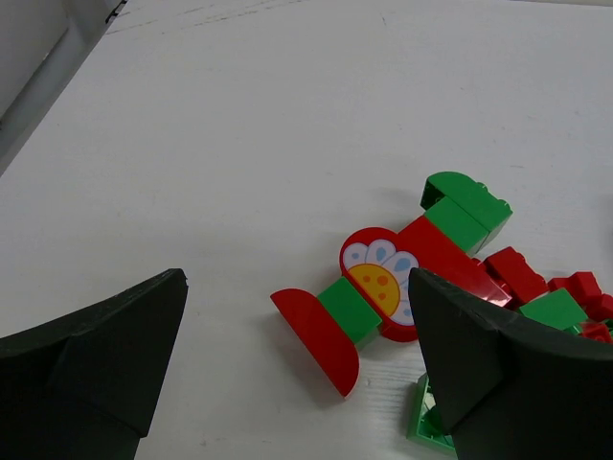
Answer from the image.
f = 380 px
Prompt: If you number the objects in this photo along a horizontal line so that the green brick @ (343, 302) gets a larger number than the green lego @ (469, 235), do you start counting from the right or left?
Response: right

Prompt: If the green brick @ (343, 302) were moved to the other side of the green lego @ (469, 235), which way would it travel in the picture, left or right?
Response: right

